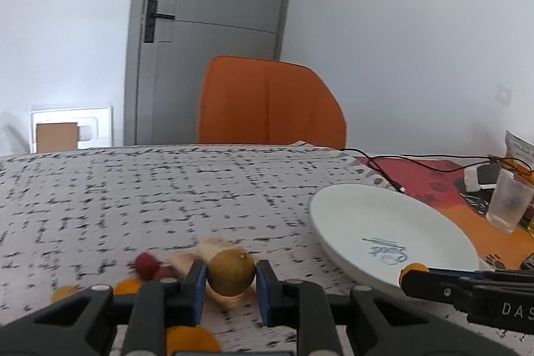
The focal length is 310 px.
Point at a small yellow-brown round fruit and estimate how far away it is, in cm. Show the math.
Location: (230, 268)
Edge pixels: (230, 296), (232, 249)
Size in pixels = √((232 − 230)² + (296 − 249)²) = 47 px
Actual size ≈ 2.2 cm
Depth = focal length × actual size / size in pixels = 310 × 2.2 / 47 = 14.5 cm
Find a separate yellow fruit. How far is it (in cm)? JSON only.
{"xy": [181, 338], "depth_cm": 16.5}
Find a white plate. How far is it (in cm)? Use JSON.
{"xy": [372, 230], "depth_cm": 35.1}
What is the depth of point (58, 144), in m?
1.488
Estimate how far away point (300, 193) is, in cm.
42.6
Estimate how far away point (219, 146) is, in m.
0.557
